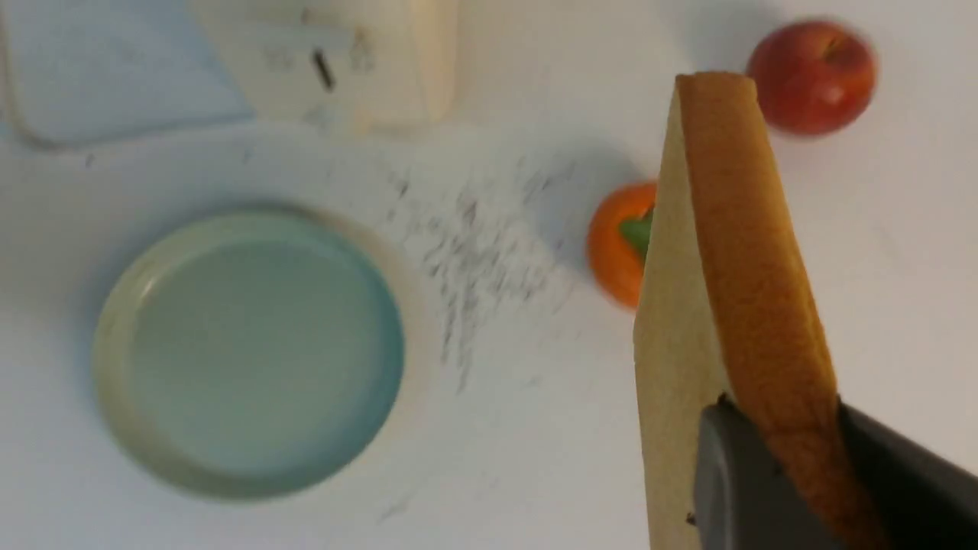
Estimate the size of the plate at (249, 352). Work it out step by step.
Actual size ≈ 18.9 cm
Edges: (96, 380), (402, 329)
Size in the image = √((402 − 96)² + (380 − 329)²) = 310 px
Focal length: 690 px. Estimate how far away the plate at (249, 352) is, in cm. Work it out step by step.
Depth = focal length × actual size ÷ size in the image = 690 × 18.9 ÷ 310 = 42.1 cm
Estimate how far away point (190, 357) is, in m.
0.434
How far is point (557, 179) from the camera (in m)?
0.473
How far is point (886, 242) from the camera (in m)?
0.465
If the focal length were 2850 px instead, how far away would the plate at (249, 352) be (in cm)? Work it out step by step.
Depth = focal length × actual size ÷ size in the image = 2850 × 18.9 ÷ 310 = 173.8 cm
